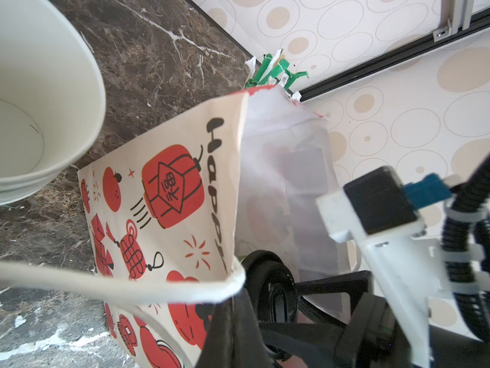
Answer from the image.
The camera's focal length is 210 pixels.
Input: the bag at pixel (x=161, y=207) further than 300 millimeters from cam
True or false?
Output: false
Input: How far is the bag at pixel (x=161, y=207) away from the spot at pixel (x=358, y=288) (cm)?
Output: 16.7
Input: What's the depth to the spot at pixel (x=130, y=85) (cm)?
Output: 31.0
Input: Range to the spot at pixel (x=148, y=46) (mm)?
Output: 340
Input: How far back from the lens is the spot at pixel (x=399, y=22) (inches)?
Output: 21.9
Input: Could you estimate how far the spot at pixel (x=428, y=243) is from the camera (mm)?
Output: 120
